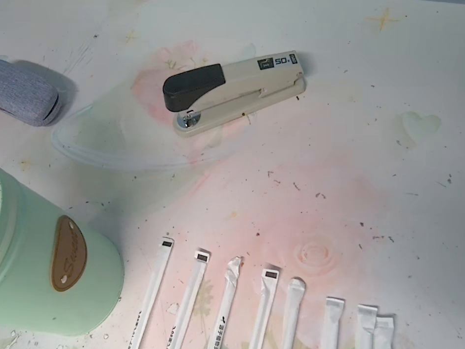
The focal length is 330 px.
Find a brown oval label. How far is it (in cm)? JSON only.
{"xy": [67, 269], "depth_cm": 26.9}
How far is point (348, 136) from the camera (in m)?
0.342
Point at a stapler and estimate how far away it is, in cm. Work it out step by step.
Pixel: (209, 94)
Endpoints: (169, 110), (299, 63)
Size in pixels = sqrt((299 - 169)^2 + (110 - 63)^2) = 138 px
Real size: about 14.5 cm
Depth = focal length * real size / size in pixels = 330 * 14.5 / 138 = 34.7 cm
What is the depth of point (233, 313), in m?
0.310
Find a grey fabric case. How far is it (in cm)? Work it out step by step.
Pixel: (15, 90)
Endpoints: (6, 112), (27, 70)
Size in pixels = sqrt((27 - 6)^2 + (112 - 70)^2) = 47 px
Real size: about 6.2 cm
Depth = focal length * real size / size in pixels = 330 * 6.2 / 47 = 43.5 cm
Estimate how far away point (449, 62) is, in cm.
34.3
